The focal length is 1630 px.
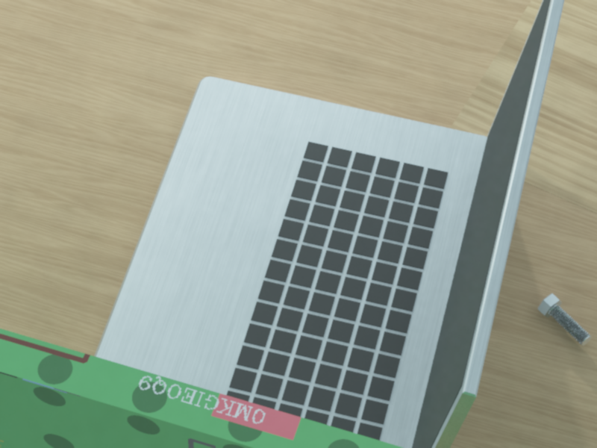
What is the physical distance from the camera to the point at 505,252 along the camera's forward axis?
95.7cm

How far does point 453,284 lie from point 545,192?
13.8 centimetres

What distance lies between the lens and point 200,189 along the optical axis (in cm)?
124.0

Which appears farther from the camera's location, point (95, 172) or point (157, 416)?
point (95, 172)

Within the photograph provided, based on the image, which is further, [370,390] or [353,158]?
[353,158]

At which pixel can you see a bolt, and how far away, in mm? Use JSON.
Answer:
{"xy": [563, 318], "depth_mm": 1183}

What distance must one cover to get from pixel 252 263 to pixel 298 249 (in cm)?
3.6

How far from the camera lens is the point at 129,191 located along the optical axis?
125.2 cm

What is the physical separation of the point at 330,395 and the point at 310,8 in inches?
14.75

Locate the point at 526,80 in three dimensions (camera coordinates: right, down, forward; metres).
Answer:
(0.151, -0.095, 1.078)

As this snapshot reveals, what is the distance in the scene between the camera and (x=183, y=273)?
3.924 feet

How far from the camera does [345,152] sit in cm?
126.2

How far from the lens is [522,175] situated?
3.246 ft

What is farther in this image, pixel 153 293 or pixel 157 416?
pixel 153 293

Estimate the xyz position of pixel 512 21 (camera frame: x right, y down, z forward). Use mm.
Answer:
(178, -169, 1362)

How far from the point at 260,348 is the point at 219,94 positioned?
23.5cm

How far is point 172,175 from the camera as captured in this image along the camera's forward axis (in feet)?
4.090

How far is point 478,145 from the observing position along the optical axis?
127.1 cm
